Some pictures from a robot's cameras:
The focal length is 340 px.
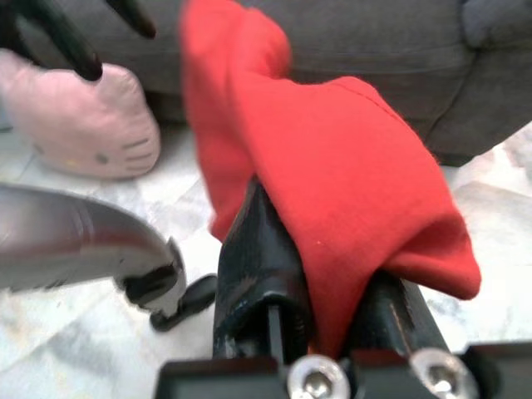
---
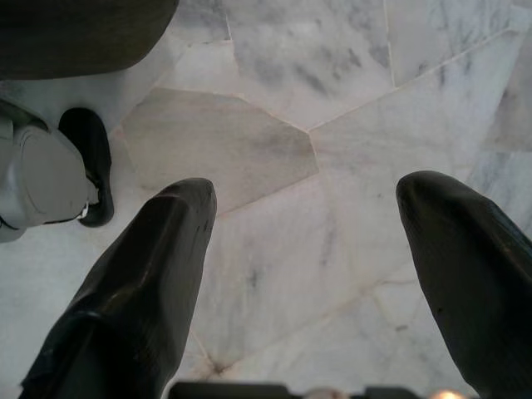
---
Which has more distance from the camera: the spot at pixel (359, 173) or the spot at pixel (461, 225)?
The spot at pixel (359, 173)
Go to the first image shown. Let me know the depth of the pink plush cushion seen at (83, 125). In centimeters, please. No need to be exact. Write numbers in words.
Seventy-six centimetres
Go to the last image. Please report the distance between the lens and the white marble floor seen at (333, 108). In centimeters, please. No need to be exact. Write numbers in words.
Sixty-five centimetres
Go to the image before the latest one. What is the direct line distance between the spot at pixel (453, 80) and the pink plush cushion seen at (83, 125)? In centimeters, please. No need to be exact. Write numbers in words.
Seventy-eight centimetres
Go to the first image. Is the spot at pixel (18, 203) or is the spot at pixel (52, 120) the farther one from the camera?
The spot at pixel (52, 120)
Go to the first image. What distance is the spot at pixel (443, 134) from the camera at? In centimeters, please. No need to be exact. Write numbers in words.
Seventy-nine centimetres
